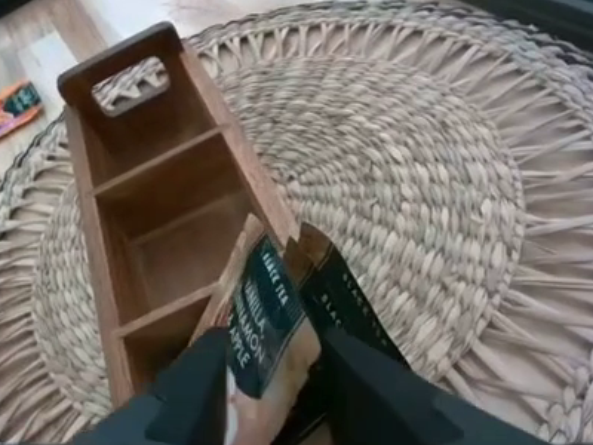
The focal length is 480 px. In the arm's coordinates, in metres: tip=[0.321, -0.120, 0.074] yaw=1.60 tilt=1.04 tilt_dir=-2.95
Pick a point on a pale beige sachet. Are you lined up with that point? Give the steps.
Pale beige sachet: at (257, 340)
Going straight down, the gripper lands at: (273, 343)
Error right in the image ≈ -0.003 m
Error up in the image ≈ -0.003 m
Image right, in the arm's axes = (cos(yaw), sin(yaw)) = (cos(1.60), sin(1.60)) = (-0.029, 1.000)
Image up, in the arm's axes = (-sin(yaw), cos(yaw)) = (-1.000, -0.029)
Move = error right × image right + error up × image up = -0.003 × (-0.029, 1.000) + (-0.003) × (-1.000, -0.029) = (0.003, -0.003) m
Goal = tip + move = (0.321, -0.120) + (0.003, -0.003) = (0.324, -0.123) m
Length of the move = √(0.003² + (-0.003)²) = 0.004 m
Lined up (within 0.02 m)? 0.004 < 0.02, so yes
